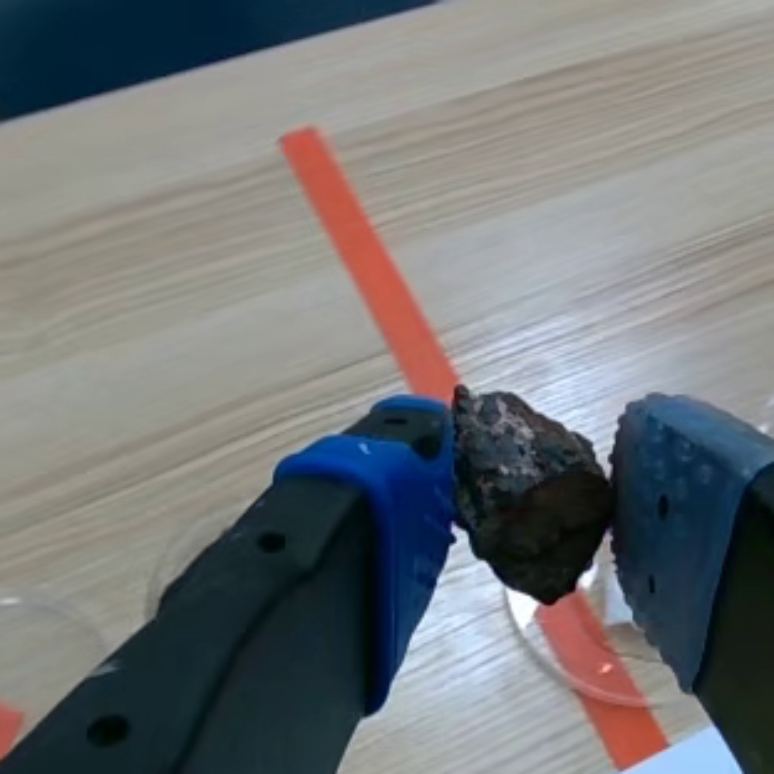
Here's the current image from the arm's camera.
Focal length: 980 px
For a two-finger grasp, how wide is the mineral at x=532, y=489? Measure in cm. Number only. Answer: 2.2
